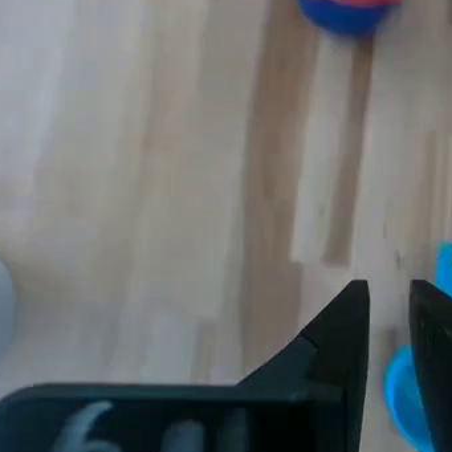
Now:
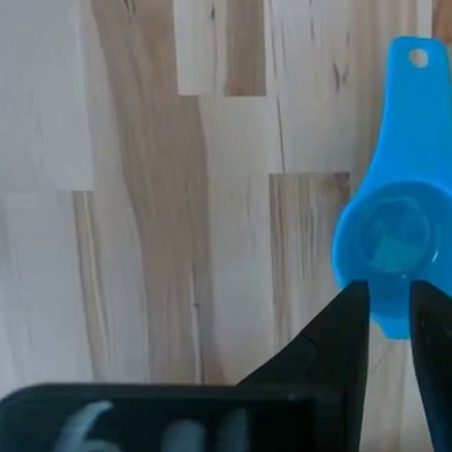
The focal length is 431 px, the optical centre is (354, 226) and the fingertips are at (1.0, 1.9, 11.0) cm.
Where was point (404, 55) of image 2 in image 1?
[450, 257]
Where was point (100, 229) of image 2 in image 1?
[213, 348]
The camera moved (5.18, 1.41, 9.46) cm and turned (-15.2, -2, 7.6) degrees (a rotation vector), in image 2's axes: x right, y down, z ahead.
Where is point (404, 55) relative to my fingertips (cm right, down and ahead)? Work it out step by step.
Match in image 1: (450, 257)
Lens distortion: small
Corrected for the turn = (450, 257) rotated by (15.2, 2, -7.6) degrees = (464, 127)
Disparity in y = 127 - 55 = 72 px
Pixels from centre = 127 - 226 = -99 px
Depth = (focal length · move down - pixels from centre · move ahead) / disparity = (431 · 1.41 - (-99) · 9.46) / 72 = (607.71 - (-936.54)) / 72 = 1544.25 / 72 = 21.4 cm
Right of the camera = (x - centre x) · depth / focal length = (404 - 354) · 21.4 / 431 = 2.5 cm
Down from the camera = (y - centre y) · depth / focal length = (55 - 226) · 21.4 / 431 = -8.5 cm
From the fingertips = (right, down, depth) - fingertips = (2.5, -8.5, 21.4) - (1.0, 1.9, 11.0) = (1.5, -10.4, 10.4) cm
Between the fingers? no
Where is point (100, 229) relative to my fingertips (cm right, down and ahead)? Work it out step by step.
Match in image 1: (213, 348)
Lens distortion: small
Corrected for the turn = (213, 348) rotated by (15.2, 2, -7.6) degrees = (244, 246)
Disparity in x = 244 - 100 = 144 px
Pixels from centre = 244 - 354 = -110 px
Depth = (focal length · move right - pixels from centre · move ahead) / disparity = (431 · 5.18 - (-110) · 9.46) / 144 = (2232.58 - (-1040.6)) / 144 = 3273.18 / 144 = 22.7 cm
Right of the camera = (x - centre x) · depth / focal length = (100 - 354) · 22.7 / 431 = -13.4 cm
Down from the camera = (y - centre y) · depth / focal length = (229 - 226) · 22.7 / 431 = 0.2 cm
From the fingertips = (right, down, depth) - fingertips = (-13.4, 0.2, 22.7) - (1.0, 1.9, 11.0) = (-14.4, -1.7, 11.7) cm
Between the fingers? no
